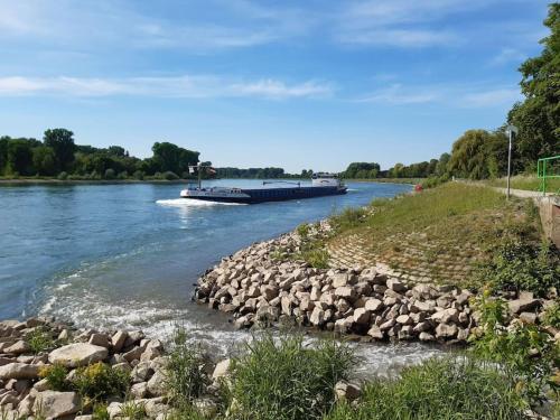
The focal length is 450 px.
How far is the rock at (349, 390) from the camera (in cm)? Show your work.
Endpoints: (334, 390), (361, 390)
Real size: about 35.0 cm
Apparent size = 361 - 334 = 27 px
Depth = focal length * real size / apparent size = 450 * 35.0 / 27 = 583.3 cm
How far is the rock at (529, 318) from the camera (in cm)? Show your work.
Endpoints: (519, 317), (536, 318)
Real size: about 40.1 cm
Apparent size = sqrt((536 - 519)^2 + (318 - 317)^2) = 17 px
Depth = focal length * real size / apparent size = 450 * 40.1 / 17 = 1061.5 cm
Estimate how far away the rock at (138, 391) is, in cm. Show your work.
Endpoints: (130, 390), (148, 390)
Real size: about 27.3 cm
Apparent size = 148 - 130 = 18 px
Depth = focal length * real size / apparent size = 450 * 27.3 / 18 = 682.5 cm
